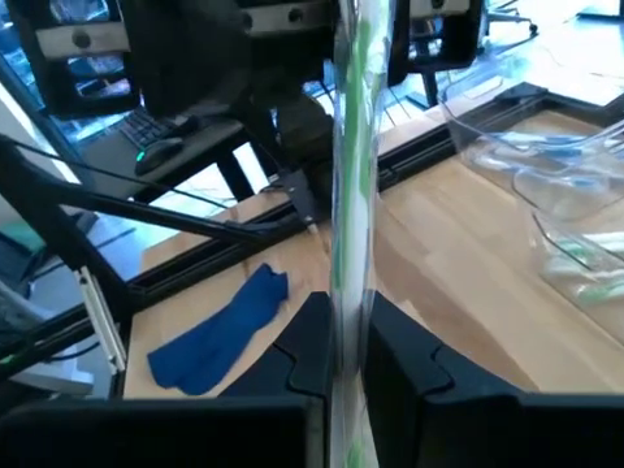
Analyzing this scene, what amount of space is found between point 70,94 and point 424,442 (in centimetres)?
18.0

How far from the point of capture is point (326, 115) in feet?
1.85

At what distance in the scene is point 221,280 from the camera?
626 mm

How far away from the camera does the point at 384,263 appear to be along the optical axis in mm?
529

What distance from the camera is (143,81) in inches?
6.24

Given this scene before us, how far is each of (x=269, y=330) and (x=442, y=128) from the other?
44.6 cm

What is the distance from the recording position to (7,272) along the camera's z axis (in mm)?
2714

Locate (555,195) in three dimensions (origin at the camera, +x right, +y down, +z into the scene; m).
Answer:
(0.292, -0.046, 0.504)

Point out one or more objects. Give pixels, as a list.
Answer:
- toothbrush (354, 155)

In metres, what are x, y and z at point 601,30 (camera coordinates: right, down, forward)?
(1.898, -1.335, 2.752)

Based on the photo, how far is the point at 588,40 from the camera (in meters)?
2.71

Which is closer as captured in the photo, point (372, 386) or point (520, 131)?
point (372, 386)

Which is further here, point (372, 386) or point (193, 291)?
point (193, 291)

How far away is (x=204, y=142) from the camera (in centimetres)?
96.9

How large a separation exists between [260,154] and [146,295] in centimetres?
49.1

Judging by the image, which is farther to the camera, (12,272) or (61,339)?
(12,272)

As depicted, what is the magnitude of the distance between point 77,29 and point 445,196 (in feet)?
1.68

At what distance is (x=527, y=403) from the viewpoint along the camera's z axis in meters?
0.04
